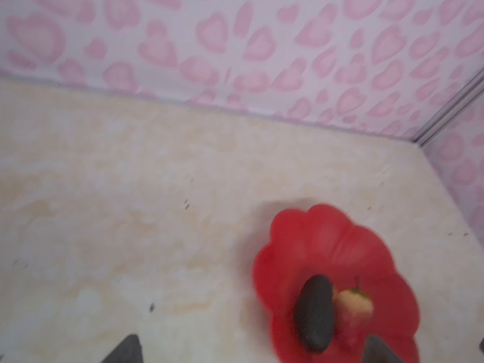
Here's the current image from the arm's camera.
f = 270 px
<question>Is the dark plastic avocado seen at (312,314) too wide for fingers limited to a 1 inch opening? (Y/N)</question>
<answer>Y</answer>
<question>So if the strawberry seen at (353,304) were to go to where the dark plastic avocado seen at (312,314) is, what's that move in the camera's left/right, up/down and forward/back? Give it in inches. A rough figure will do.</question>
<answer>Left by 2 inches, down by 0 inches and back by 1 inch</answer>
